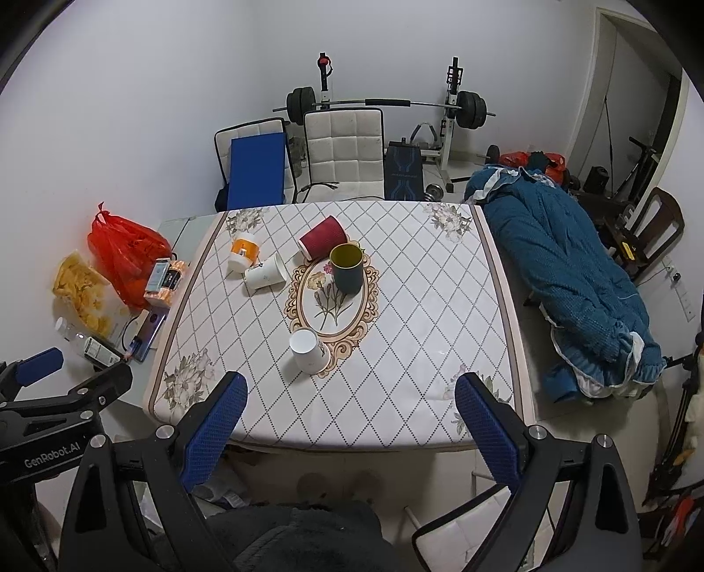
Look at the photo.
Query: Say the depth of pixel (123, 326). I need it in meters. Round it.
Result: roughly 0.61 m
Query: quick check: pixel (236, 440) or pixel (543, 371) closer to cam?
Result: pixel (236, 440)
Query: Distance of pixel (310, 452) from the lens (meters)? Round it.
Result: roughly 0.48 m
